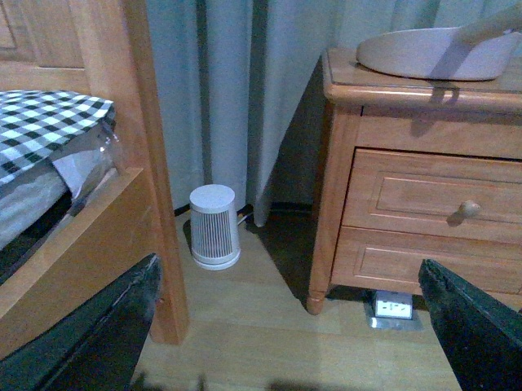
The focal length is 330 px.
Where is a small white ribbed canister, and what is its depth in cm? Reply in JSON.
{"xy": [214, 224], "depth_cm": 80.2}
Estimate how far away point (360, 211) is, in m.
0.53
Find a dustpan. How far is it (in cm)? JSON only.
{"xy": [433, 53], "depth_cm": 43.4}
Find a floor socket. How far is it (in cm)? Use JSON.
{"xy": [391, 308], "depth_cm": 67.9}
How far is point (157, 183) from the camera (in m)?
0.46
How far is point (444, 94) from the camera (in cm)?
41.5
